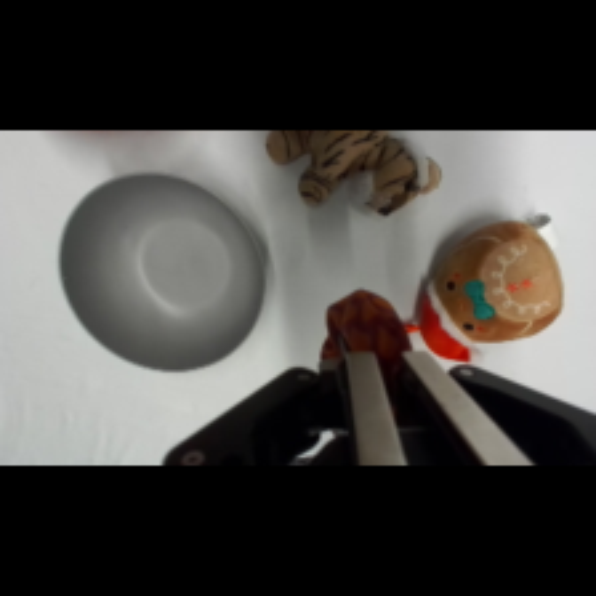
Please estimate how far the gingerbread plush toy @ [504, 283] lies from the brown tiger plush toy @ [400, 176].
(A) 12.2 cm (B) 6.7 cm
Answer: A
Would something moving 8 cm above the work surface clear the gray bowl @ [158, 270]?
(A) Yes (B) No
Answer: A
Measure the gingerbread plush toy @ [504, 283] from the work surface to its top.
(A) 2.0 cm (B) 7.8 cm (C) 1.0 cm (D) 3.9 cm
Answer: B
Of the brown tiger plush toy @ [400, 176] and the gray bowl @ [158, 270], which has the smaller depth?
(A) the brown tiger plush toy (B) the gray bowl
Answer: A
